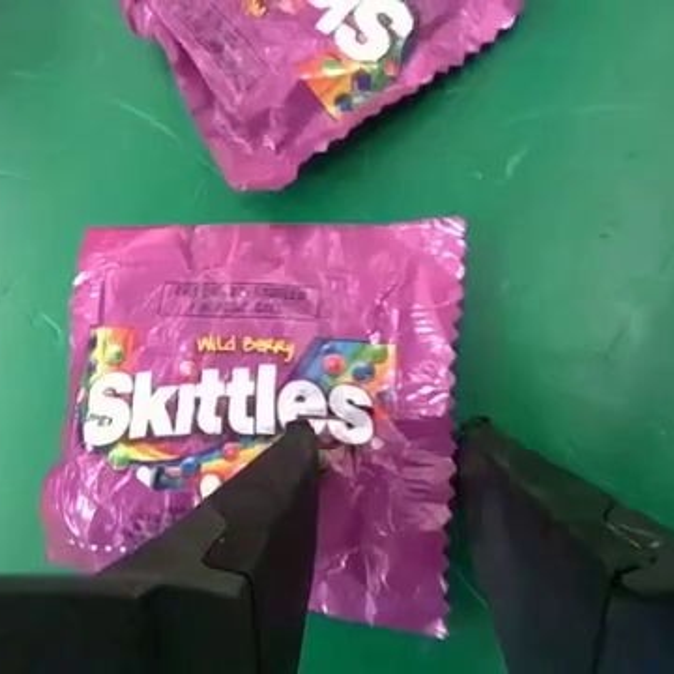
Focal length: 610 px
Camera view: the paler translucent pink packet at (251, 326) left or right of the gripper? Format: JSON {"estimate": "left"}
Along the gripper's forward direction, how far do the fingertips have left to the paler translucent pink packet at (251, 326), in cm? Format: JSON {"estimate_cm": 1.3}
